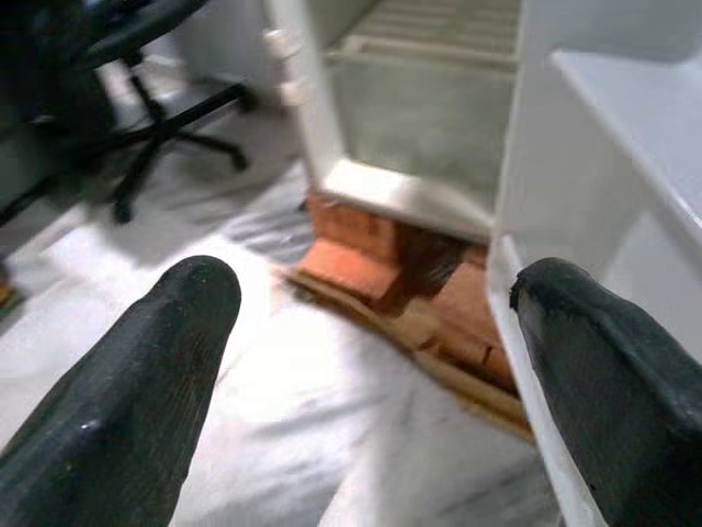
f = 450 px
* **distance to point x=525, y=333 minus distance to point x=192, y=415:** 0.9 inches
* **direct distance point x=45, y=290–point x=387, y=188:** 36.7 inches
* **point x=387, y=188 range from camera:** 31.8 inches
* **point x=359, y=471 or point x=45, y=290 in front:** Point x=359, y=471
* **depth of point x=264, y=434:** 31.9 inches
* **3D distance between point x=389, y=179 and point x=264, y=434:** 20.5 inches
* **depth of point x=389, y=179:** 32.2 inches
